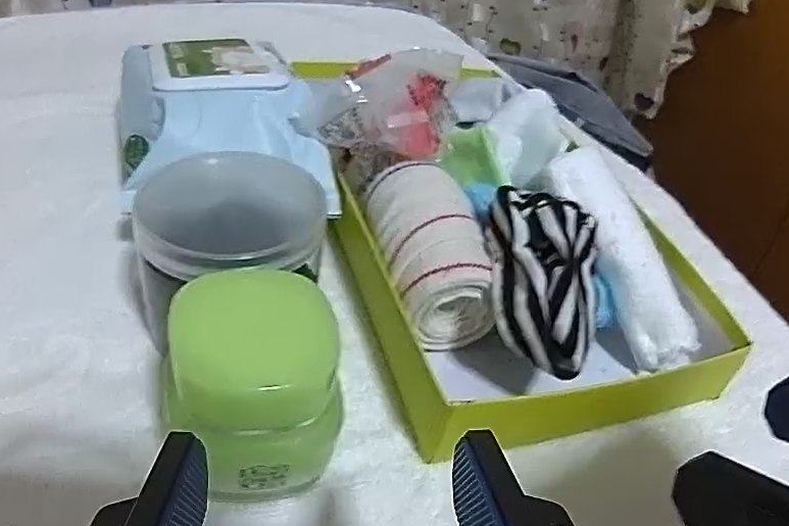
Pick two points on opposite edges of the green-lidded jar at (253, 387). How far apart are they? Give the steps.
True size ≈ 7.1 cm
Edges: (250, 269), (256, 499)
Size in the image = √((256 - 250)² + (499 - 269)²) = 230 px
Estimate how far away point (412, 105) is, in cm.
25.6
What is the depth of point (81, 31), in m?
0.499
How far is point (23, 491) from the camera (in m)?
0.183
